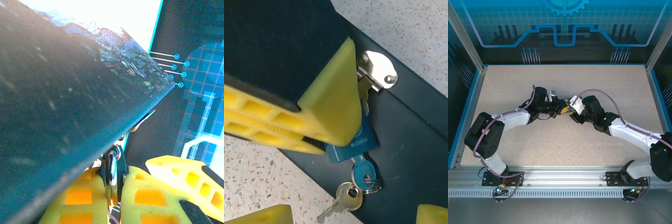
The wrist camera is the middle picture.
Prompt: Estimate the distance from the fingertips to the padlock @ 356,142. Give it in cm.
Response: About 3.2 cm from the padlock @ 356,142.

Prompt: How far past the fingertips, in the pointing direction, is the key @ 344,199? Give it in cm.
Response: About 2.5 cm along the axis.

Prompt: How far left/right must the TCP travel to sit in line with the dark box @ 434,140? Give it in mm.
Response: Estimate: 39 mm to the right.

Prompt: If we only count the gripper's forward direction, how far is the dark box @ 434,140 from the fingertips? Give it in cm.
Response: 3.8 cm.

